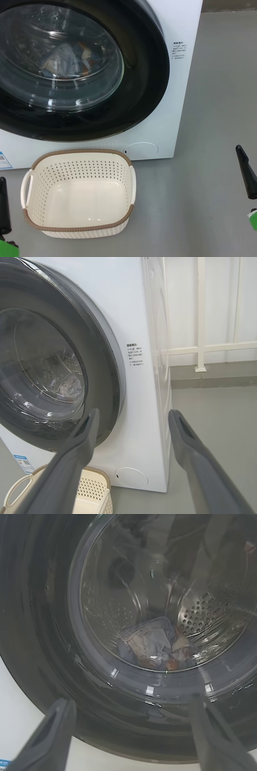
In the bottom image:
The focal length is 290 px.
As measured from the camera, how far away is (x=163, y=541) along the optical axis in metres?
0.35

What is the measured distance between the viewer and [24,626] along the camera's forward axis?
1.171ft

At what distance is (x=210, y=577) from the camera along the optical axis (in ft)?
1.22

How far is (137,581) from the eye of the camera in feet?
1.25

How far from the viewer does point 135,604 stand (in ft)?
1.30

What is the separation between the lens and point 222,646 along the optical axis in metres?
0.41

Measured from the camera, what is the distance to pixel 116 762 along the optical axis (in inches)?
19.26

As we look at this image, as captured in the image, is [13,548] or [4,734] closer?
[13,548]

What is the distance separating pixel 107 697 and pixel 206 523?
25.5 centimetres

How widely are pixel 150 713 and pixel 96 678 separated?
9.1 centimetres

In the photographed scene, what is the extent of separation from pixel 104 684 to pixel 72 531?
0.20 meters

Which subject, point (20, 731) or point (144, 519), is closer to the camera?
point (144, 519)

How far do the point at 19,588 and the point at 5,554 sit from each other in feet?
0.14

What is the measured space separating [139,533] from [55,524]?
0.10 meters

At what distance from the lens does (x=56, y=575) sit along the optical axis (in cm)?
35.5

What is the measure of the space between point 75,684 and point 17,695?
104 mm

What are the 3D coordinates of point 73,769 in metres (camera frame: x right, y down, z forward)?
(-0.094, 0.221, 0.496)

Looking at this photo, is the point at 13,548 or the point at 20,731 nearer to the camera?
the point at 13,548

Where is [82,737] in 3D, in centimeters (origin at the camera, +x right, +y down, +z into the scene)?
(-6.6, 13.7, 41.5)

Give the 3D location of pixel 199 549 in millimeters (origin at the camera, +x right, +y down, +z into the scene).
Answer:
(87, -114, 353)

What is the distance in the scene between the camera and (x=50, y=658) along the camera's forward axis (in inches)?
14.88
